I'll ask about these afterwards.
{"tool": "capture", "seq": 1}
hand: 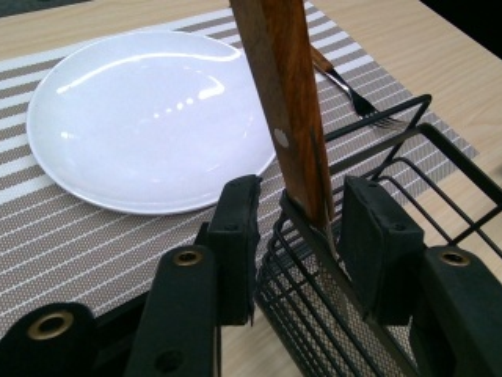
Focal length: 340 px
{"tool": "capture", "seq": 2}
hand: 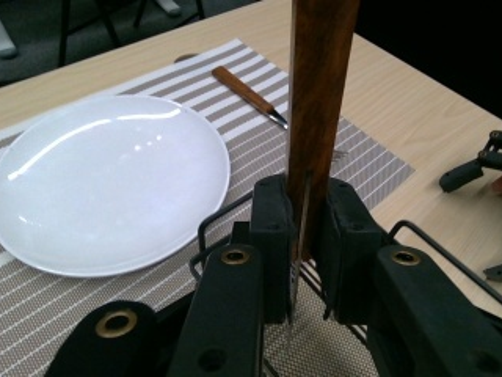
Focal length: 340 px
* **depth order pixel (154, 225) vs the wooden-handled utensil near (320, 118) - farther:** pixel (154, 225)
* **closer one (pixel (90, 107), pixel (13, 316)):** pixel (13, 316)
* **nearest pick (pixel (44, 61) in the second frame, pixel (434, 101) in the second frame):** pixel (434, 101) in the second frame
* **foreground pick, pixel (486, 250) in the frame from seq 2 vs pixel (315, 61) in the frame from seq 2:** pixel (315, 61) in the frame from seq 2
